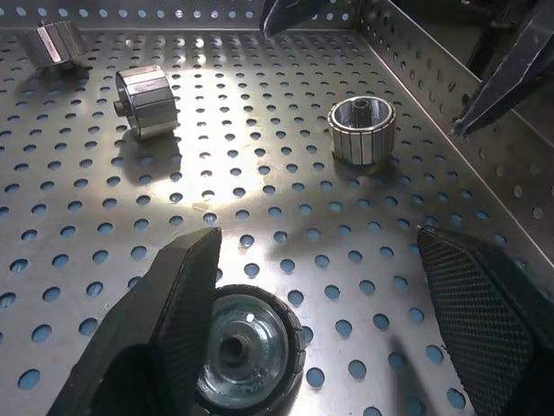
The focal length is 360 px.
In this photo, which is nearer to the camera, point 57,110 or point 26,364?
point 26,364

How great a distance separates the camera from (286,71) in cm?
26.3

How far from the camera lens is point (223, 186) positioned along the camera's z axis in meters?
0.18

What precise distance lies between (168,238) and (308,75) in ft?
0.56

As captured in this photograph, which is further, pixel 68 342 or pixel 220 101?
pixel 220 101

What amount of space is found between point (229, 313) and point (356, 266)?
0.06 metres

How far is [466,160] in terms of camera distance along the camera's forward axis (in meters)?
0.20

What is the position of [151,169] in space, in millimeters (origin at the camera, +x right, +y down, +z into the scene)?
(-65, -20, 182)

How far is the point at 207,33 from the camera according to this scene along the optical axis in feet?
0.97

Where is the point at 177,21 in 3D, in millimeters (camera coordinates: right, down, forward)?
(-84, -158, 296)

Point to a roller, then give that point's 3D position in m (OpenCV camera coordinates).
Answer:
[240, 348], at (-0.011, 0.044, 0.109)

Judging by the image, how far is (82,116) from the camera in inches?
8.24

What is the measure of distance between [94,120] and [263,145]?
0.334ft

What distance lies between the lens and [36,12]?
27.8 cm

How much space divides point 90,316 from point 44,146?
11.2 cm

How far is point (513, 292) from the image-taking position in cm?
6.6

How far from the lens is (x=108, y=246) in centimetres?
14.7

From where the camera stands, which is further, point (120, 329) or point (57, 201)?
point (57, 201)
